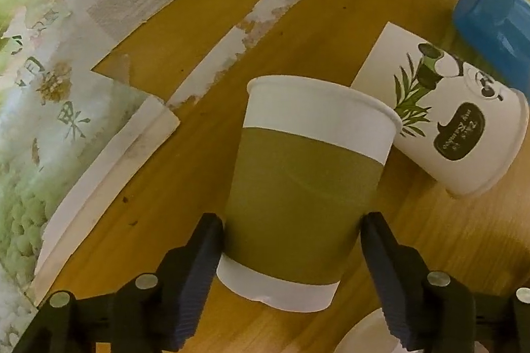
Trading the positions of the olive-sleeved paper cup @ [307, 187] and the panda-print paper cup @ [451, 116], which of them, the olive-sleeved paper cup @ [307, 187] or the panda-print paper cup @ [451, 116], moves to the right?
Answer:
the olive-sleeved paper cup
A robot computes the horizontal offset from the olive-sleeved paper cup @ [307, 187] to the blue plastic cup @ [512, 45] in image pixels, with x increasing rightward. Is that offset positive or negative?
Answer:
positive
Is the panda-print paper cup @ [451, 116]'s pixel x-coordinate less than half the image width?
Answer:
no
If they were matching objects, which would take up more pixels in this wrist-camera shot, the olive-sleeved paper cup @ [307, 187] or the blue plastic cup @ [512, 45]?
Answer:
the olive-sleeved paper cup
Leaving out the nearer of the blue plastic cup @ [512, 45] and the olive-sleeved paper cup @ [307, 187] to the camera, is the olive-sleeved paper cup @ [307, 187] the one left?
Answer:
no
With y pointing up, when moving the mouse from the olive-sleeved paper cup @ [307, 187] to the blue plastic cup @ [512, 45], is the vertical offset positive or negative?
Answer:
positive
